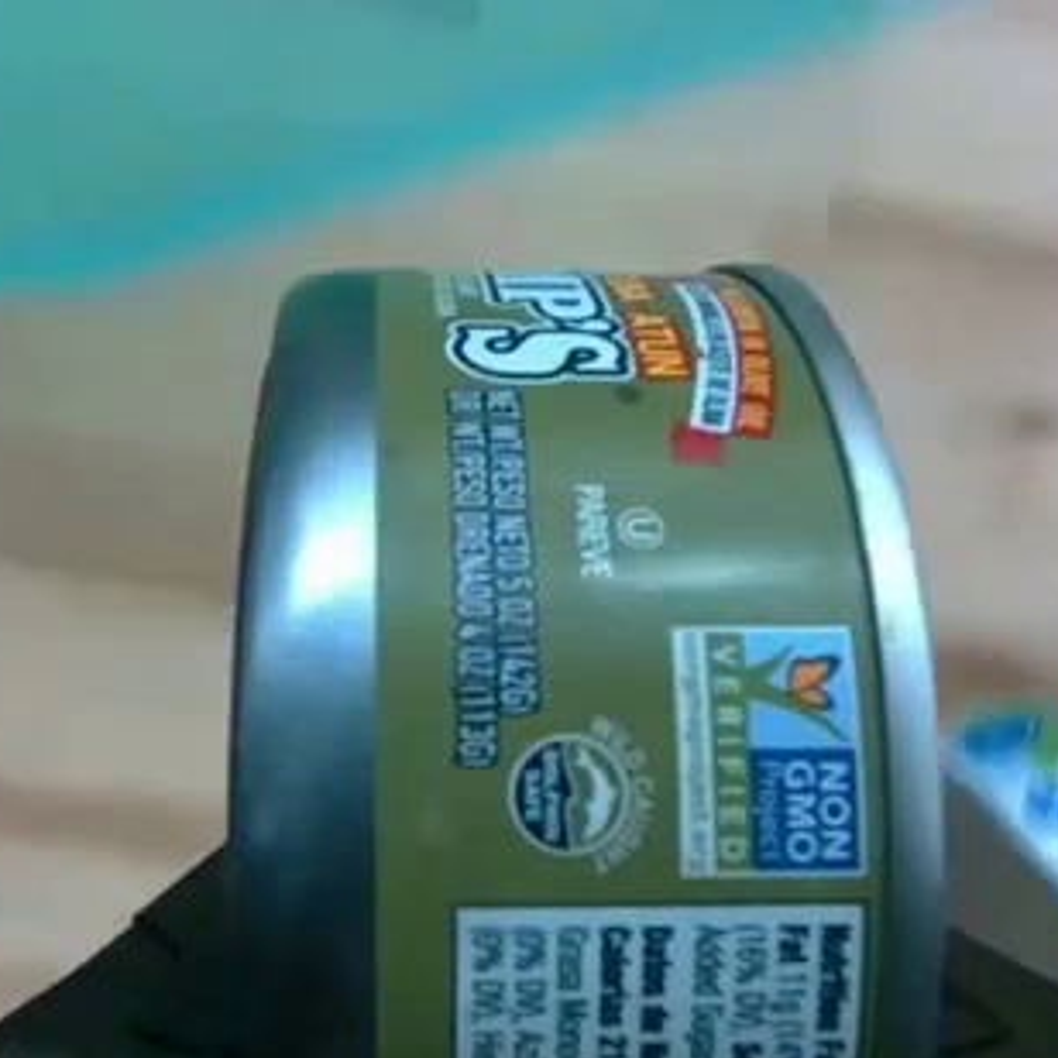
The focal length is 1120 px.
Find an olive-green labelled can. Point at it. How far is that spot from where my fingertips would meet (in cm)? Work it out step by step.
Where the fingertips would meet: at (501, 823), depth: about 11.0 cm
Olive-green labelled can: at (595, 688), depth: about 5.7 cm
Ahead = object depth - fingertip depth = 5.7 - 11.0 = -5.3 cm
Right of the fingertips: about 0.0 cm
Down from the fingertips: about -1.6 cm
Straight-line distance = sqrt(ahead^2 + right^2 + down^2) = sqrt((-5.3)^2 + 0.0^2 + (-1.6)^2) = 5.5 cm
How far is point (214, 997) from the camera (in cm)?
6.4
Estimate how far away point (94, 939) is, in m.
0.28
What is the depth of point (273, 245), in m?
0.27
